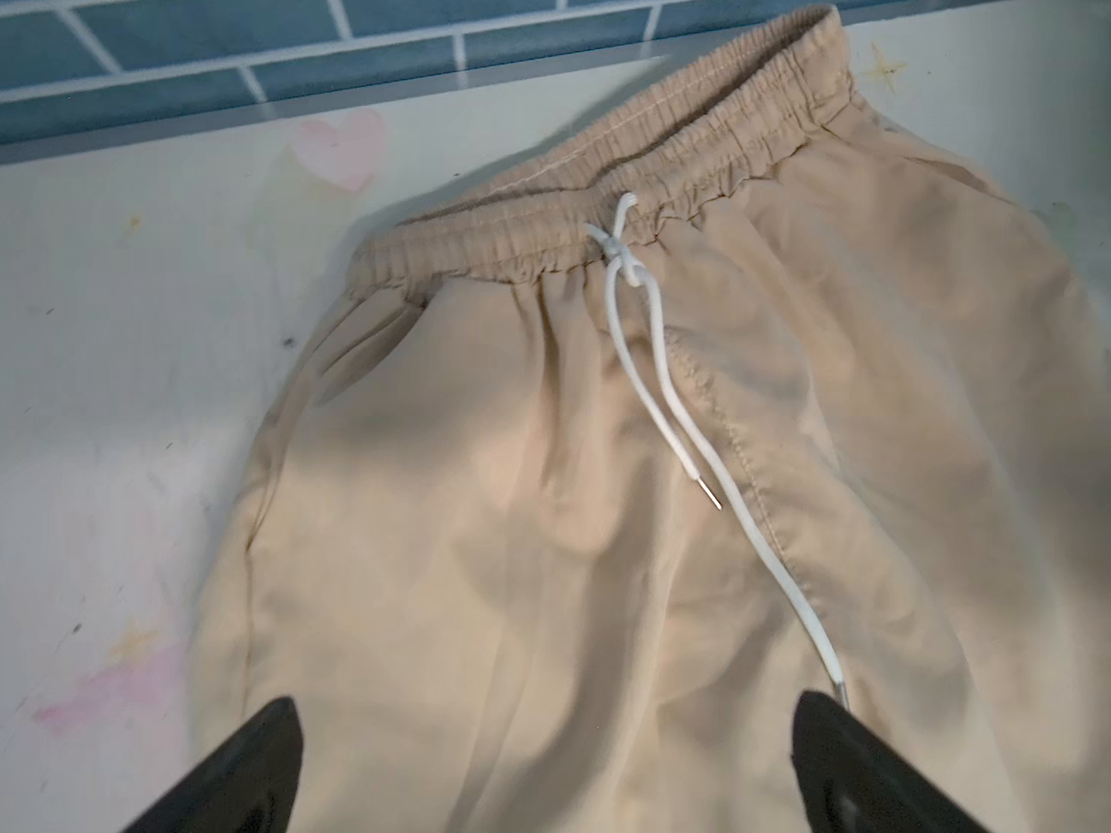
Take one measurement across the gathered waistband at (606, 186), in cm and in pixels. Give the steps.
Real size ≈ 27.5 cm
Endpoints: (443, 276), (849, 54)
Apparent size = sqrt((849 - 443)^2 + (276 - 54)^2) = 463 px
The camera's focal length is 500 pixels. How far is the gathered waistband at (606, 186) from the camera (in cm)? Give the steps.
Distance = focal length * real size / apparent size = 500 * 27.5 / 463 = 29.7 cm
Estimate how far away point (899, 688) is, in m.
0.24
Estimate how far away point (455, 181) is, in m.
0.29
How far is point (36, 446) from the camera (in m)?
0.25
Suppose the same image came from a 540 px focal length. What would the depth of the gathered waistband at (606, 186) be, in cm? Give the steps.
Distance = focal length * real size / apparent size = 540 * 27.5 / 463 = 32.1 cm
